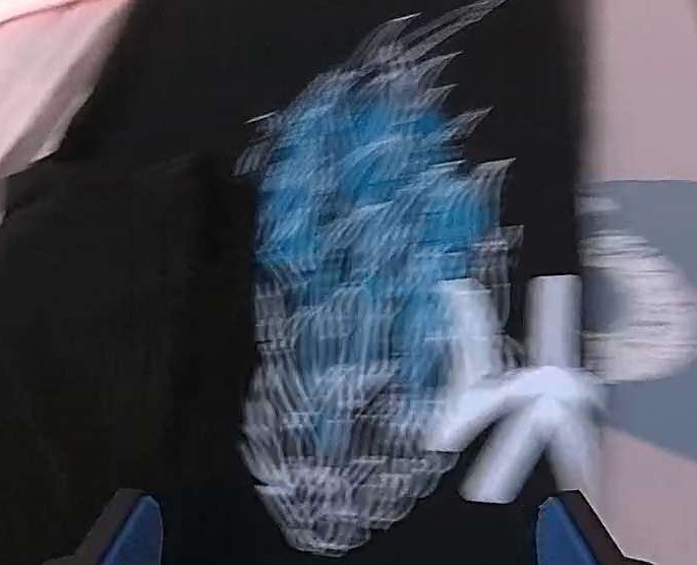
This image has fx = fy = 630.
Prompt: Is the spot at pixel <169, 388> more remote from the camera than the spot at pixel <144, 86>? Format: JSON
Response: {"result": false}

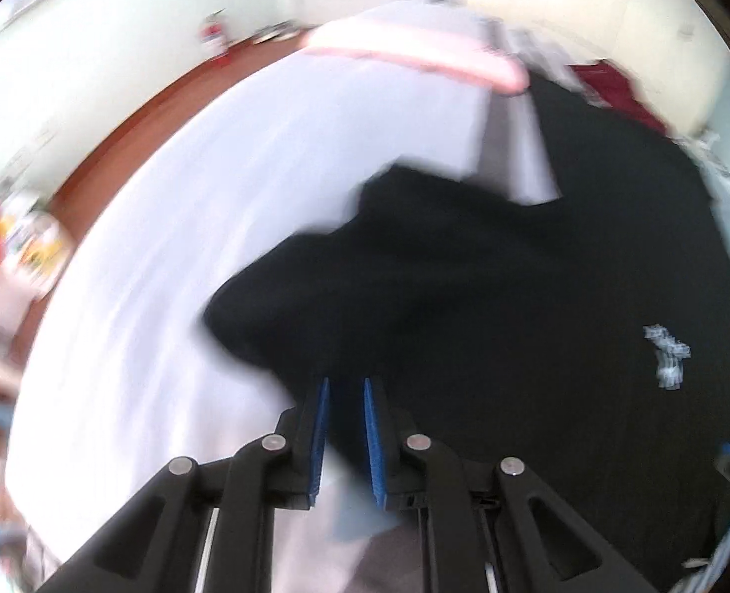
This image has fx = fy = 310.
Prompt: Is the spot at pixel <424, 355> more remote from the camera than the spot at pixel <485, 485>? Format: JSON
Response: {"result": true}

